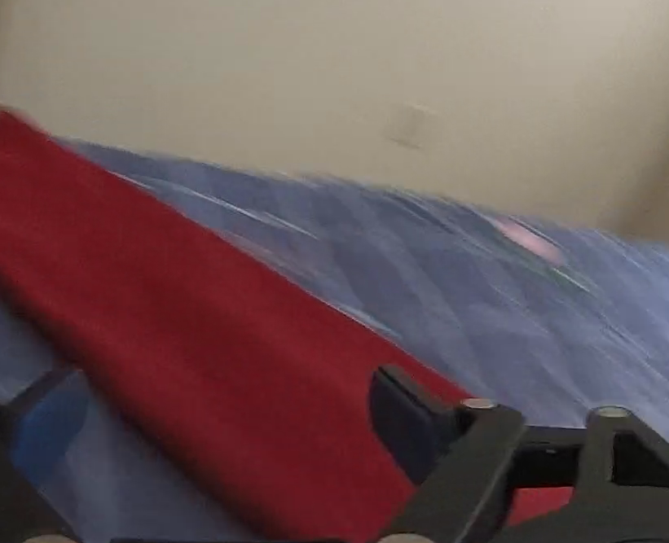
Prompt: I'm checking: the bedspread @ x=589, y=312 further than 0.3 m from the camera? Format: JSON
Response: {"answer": true}

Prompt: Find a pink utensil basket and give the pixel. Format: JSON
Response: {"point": null}

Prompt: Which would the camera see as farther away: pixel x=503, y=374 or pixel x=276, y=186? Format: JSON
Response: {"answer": "pixel x=276, y=186"}

